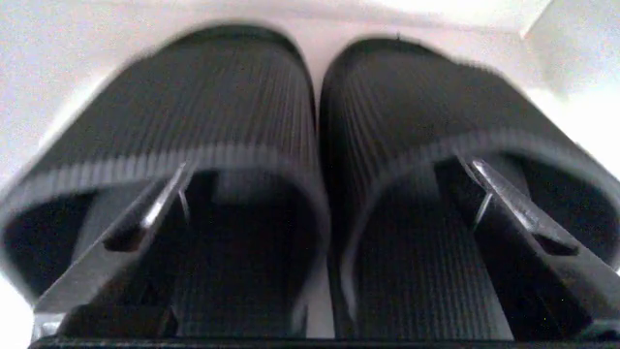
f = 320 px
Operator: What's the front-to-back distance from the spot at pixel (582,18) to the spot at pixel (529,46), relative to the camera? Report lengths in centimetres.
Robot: about 3.7 centimetres
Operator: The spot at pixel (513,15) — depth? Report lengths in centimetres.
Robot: about 22.4 centimetres
